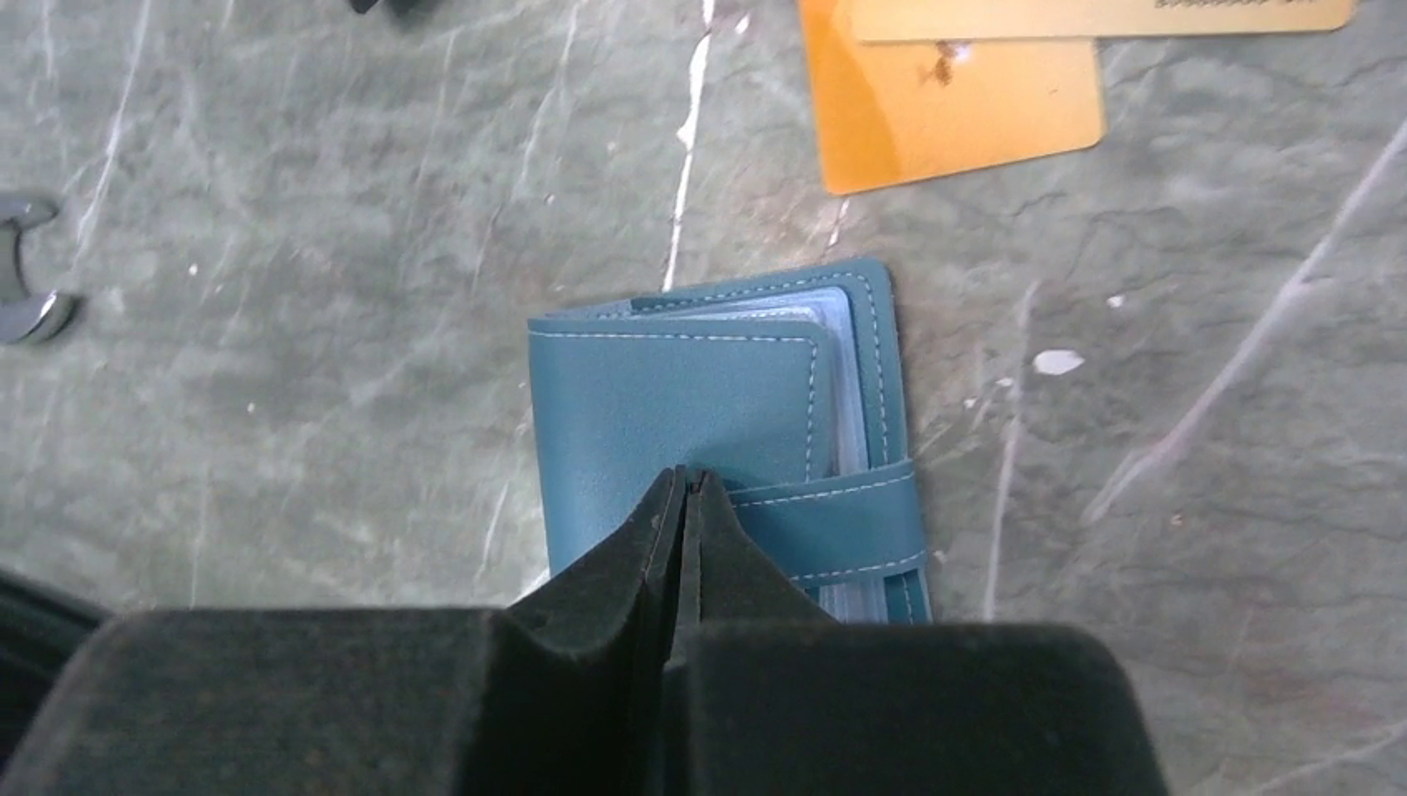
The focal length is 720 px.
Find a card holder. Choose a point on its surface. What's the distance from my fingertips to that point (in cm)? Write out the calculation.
Where the fingertips would meet: pixel (688, 485), depth ≈ 14.9 cm
Card holder: pixel (735, 377), depth ≈ 14.1 cm
Forward = object depth − fingertip depth = 14.1 − 14.9 = -0.8 cm
Right of the fingertips ≈ 1.0 cm
Down from the fingertips ≈ -2.2 cm
Distance = √(forward² + right² + down²) = √((-0.8)² + 1.0² + (-2.2)²) = 2.5 cm
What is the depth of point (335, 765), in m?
0.029
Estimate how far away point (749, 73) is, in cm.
14.9
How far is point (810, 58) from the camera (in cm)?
14.4
